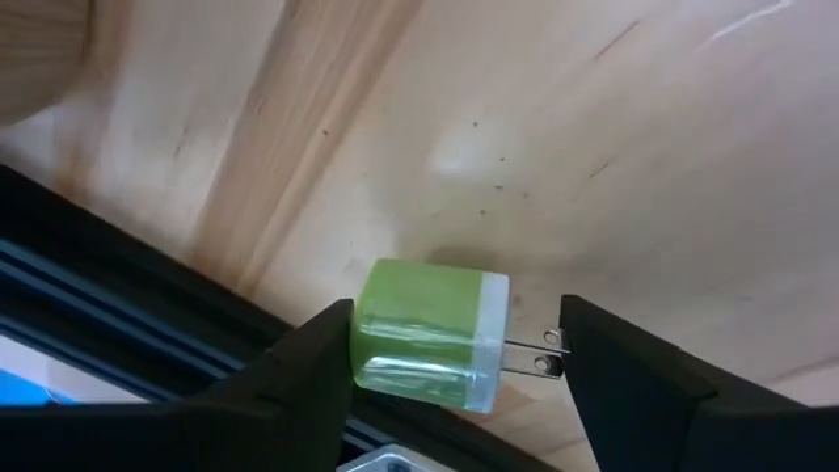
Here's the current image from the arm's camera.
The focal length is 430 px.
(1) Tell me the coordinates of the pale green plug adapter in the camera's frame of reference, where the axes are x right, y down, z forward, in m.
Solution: [0.001, 0.020, 0.090]
